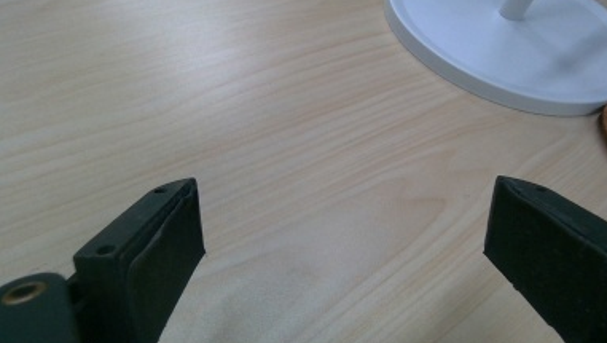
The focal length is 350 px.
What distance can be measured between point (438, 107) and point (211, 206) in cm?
15.4

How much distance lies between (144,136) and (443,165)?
165 mm

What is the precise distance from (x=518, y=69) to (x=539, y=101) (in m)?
0.030

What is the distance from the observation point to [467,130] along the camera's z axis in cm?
21.2

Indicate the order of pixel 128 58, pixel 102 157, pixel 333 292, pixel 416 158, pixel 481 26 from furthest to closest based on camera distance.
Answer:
1. pixel 481 26
2. pixel 128 58
3. pixel 416 158
4. pixel 102 157
5. pixel 333 292

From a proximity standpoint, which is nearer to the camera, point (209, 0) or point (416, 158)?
point (416, 158)

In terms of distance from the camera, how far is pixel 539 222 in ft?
0.251

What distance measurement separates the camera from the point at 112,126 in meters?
0.185

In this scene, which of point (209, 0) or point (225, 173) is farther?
point (209, 0)

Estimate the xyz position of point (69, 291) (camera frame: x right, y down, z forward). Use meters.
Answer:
(-0.042, 0.022, 0.062)

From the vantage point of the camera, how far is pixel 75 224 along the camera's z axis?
153 mm

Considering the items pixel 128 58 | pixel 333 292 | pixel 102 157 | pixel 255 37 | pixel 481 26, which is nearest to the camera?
pixel 333 292

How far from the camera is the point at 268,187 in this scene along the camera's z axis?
0.571 ft

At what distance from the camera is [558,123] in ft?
0.737

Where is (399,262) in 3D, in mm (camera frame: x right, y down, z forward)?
(44, 42, 158)

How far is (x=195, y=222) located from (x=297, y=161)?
9.7cm

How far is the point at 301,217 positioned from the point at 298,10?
0.177 m

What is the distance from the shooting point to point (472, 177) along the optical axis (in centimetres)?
19.1

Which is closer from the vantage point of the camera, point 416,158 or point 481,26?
point 416,158

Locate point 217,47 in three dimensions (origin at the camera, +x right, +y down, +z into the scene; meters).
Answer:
(-0.057, -0.083, 0.231)

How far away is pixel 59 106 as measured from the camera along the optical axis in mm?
190

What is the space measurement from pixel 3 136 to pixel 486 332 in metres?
0.247

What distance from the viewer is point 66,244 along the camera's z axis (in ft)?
0.485
